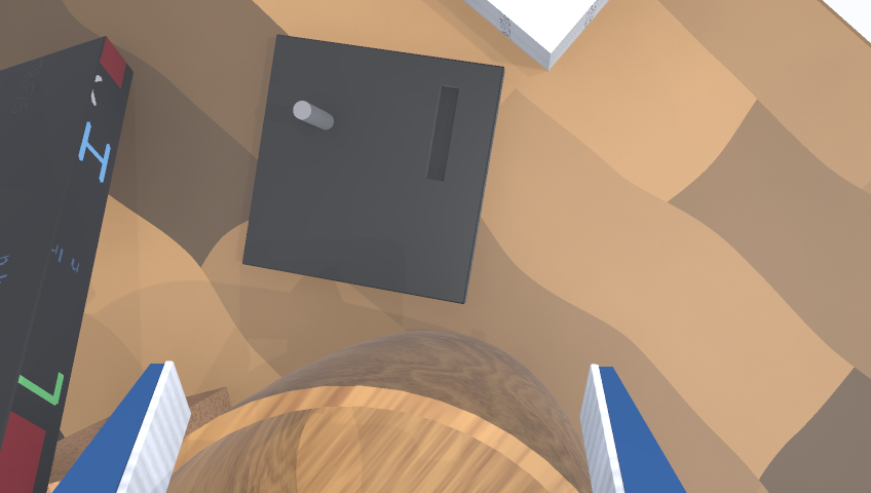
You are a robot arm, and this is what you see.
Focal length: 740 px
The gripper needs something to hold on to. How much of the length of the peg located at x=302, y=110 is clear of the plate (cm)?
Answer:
2.6 centimetres
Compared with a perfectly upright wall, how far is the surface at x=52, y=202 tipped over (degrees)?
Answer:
51°
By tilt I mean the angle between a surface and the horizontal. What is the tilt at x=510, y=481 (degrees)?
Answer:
0°
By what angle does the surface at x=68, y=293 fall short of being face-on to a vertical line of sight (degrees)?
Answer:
90°
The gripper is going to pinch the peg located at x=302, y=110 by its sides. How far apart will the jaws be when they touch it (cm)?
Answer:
0.6 centimetres
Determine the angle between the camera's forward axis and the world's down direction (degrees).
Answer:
7°
